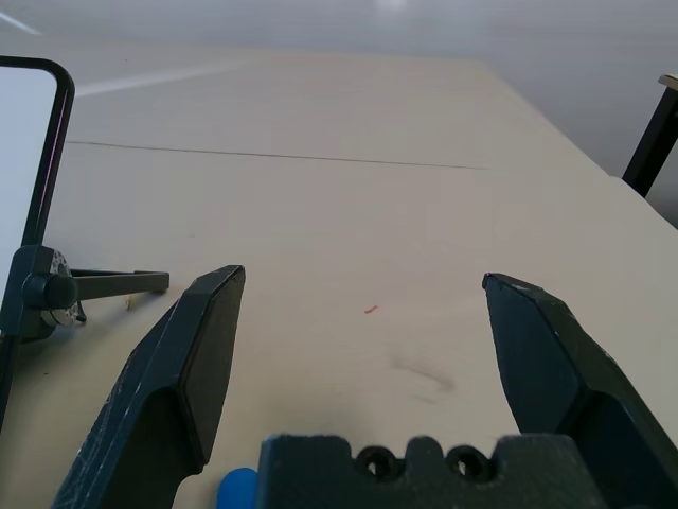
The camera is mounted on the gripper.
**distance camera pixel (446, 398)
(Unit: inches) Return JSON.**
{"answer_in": 7.1}

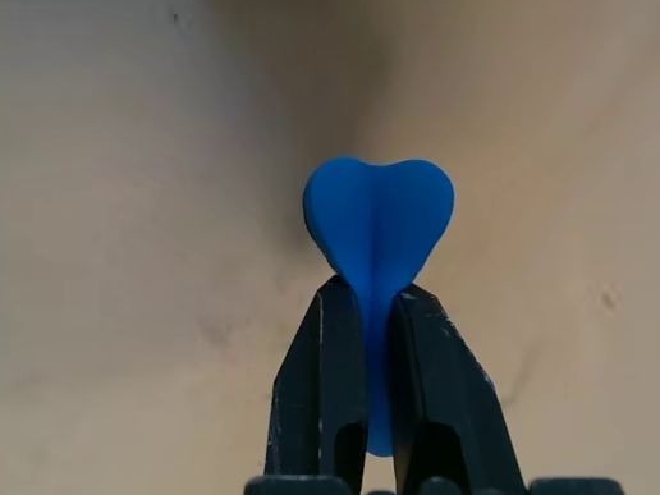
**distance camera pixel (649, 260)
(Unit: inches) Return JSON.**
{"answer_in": 8.8}

